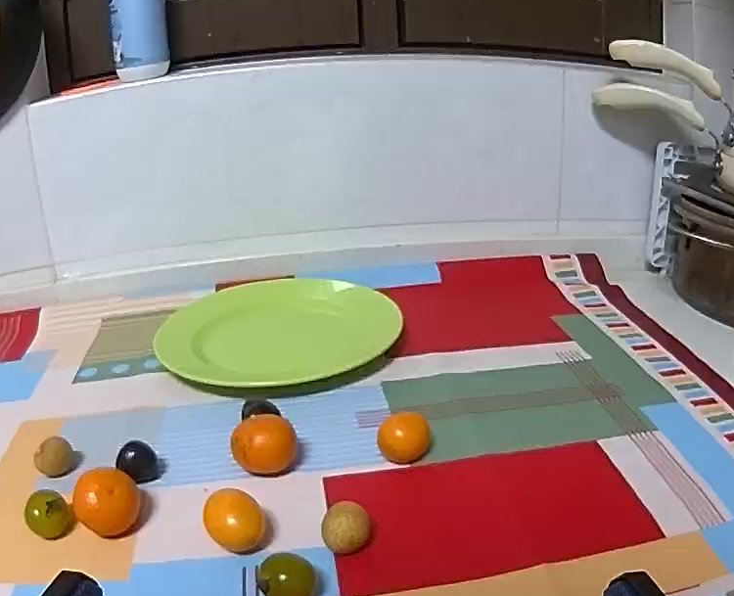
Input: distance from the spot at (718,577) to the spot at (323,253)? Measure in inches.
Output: 19.4
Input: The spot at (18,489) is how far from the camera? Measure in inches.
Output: 13.3
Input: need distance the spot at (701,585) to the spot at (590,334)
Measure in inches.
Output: 11.9
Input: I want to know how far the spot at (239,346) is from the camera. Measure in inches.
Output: 20.3
